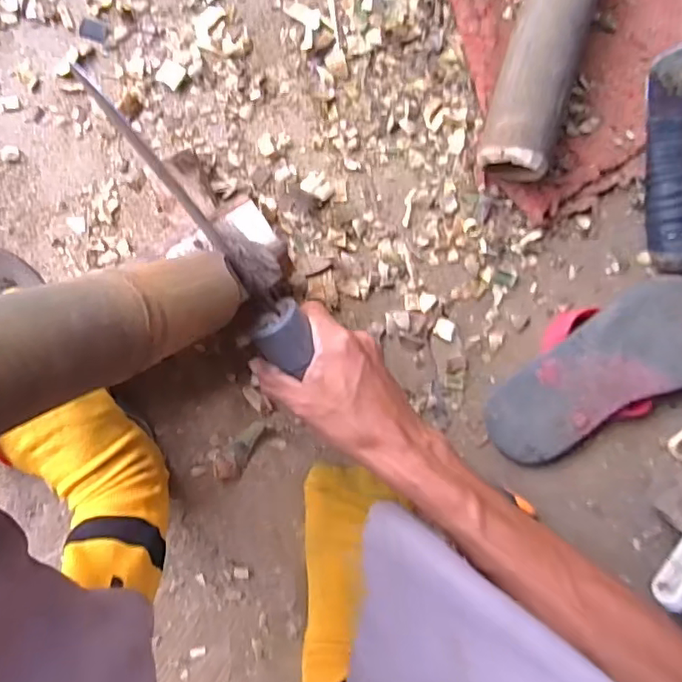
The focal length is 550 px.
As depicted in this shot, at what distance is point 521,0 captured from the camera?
47.1cm

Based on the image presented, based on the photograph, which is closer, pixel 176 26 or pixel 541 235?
pixel 176 26

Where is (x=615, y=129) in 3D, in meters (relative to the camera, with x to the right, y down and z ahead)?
(0.239, -0.193, 0.515)

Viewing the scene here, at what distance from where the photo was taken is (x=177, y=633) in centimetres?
50.9

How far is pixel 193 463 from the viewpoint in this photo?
48.8cm

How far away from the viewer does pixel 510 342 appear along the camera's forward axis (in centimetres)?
53.5

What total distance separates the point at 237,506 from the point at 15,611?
0.886 ft

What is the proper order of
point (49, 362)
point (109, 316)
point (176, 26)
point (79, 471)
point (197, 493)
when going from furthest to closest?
point (197, 493) → point (176, 26) → point (79, 471) → point (109, 316) → point (49, 362)

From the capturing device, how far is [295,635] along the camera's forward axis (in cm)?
52.9

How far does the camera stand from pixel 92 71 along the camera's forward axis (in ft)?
1.330

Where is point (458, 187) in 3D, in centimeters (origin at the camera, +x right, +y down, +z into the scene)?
(10.0, -14.1, 50.1)

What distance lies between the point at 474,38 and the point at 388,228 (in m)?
0.181

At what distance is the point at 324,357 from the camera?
382 mm

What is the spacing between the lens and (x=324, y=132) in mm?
466

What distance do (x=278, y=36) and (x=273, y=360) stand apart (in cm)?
28.0

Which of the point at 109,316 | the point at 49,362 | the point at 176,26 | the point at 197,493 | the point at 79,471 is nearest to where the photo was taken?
the point at 49,362

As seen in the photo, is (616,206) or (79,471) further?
(616,206)

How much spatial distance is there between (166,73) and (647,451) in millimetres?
542

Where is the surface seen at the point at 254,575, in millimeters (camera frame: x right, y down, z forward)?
(-81, 196, 520)

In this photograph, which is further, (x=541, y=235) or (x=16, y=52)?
(x=541, y=235)

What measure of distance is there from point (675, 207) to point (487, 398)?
22.6 centimetres

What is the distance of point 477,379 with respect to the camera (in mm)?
536

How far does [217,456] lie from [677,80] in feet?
1.716
